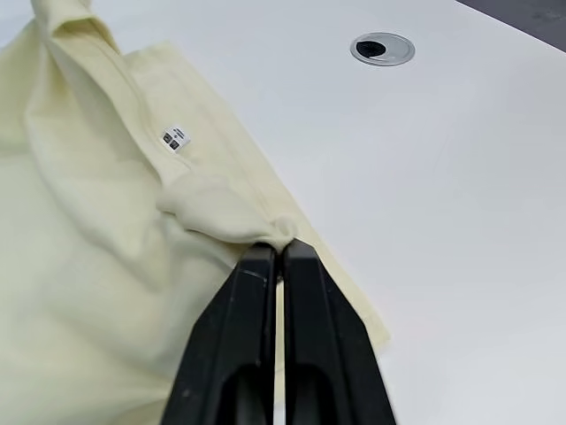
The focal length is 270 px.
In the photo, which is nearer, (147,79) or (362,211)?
(362,211)

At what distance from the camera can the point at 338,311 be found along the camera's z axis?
0.212 feet

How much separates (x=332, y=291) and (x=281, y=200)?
0.106 m

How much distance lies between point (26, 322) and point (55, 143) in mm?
115

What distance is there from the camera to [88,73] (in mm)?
181

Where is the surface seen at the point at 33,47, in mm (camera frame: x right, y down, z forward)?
(-188, -135, 196)

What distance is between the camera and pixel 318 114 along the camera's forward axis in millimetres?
213

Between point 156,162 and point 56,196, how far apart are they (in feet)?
0.204

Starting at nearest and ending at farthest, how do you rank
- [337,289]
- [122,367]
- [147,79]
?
[337,289] → [122,367] → [147,79]

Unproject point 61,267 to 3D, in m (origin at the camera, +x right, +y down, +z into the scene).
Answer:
(-0.118, 0.022, 0.144)

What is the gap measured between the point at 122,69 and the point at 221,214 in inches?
6.68

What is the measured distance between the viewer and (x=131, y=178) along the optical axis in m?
0.173

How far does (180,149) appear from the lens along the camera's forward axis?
0.187m

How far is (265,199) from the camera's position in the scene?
0.166m

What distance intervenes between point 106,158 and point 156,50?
141 millimetres

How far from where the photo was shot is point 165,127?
195 mm

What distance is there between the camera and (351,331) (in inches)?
2.40

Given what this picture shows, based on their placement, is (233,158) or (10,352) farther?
(233,158)

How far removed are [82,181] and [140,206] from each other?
0.043 meters

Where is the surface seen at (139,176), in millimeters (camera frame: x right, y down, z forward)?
(-92, -33, 174)

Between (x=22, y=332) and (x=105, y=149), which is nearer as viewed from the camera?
(x=22, y=332)

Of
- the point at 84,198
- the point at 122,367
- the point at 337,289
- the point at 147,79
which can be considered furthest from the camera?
the point at 147,79

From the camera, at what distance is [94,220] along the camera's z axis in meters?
0.152
